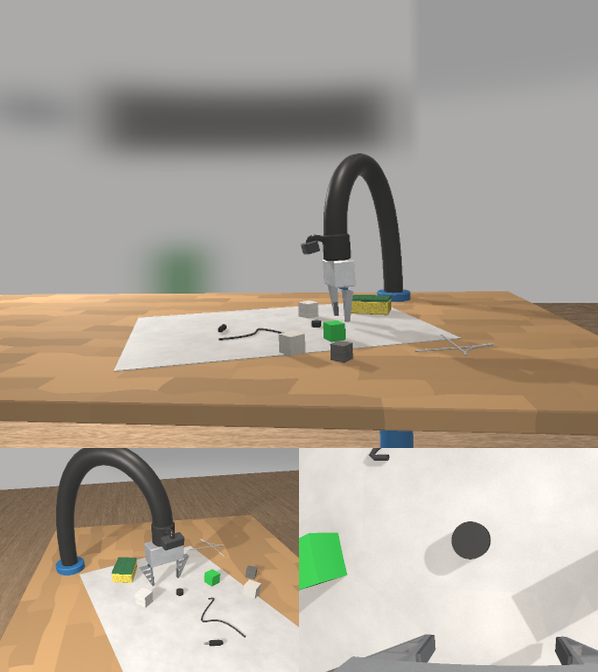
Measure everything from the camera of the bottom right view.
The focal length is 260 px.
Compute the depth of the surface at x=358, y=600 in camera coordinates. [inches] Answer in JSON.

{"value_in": 6.8}

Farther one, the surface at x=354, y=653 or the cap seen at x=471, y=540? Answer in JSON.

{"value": "surface at x=354, y=653"}

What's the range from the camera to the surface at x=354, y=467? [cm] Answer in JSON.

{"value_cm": 16.7}

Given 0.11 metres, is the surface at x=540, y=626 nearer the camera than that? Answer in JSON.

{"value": false}

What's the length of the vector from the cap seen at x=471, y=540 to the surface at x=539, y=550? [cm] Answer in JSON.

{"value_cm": 4.0}

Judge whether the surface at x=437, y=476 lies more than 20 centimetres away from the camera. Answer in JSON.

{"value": false}

